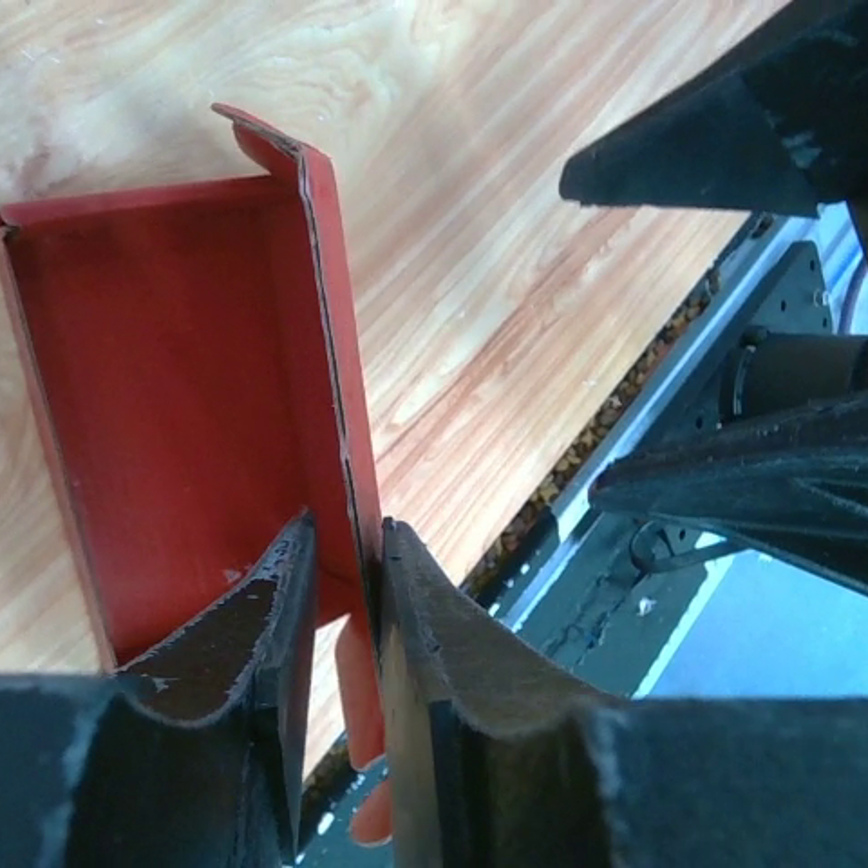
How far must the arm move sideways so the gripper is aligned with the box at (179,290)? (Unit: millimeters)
left: 46 millimeters
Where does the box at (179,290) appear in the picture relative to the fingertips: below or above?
above
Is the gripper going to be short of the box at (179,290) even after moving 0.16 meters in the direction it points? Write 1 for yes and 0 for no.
0
